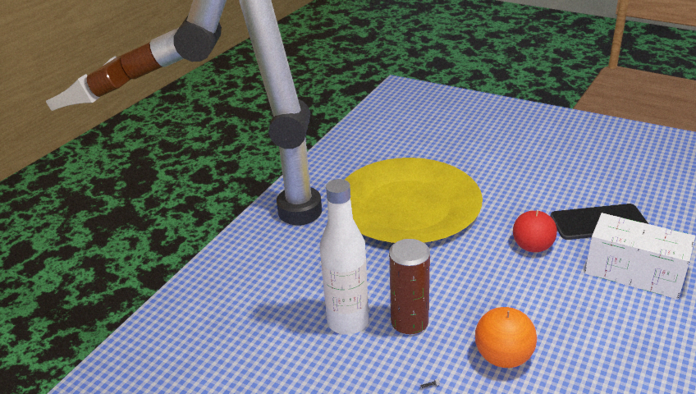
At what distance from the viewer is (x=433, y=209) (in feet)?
3.934

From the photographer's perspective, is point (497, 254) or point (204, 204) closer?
point (497, 254)

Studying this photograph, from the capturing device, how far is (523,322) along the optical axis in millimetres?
888

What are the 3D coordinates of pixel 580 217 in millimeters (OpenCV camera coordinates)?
(380, 34, 1153)

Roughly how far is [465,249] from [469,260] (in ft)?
0.092

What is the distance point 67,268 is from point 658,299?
6.541 ft

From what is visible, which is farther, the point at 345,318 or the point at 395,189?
the point at 395,189

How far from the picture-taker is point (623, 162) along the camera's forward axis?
1.293m

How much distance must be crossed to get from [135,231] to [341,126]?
1374 millimetres

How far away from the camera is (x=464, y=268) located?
1.081m

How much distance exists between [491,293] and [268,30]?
0.499 meters

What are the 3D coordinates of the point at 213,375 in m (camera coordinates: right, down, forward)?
(-0.178, 0.237, 0.934)

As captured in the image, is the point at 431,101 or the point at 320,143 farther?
the point at 431,101

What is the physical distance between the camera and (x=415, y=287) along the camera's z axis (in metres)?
0.919

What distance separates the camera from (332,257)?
2.963 feet

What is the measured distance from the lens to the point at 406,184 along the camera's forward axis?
126.5 centimetres

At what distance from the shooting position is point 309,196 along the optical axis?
3.895 feet
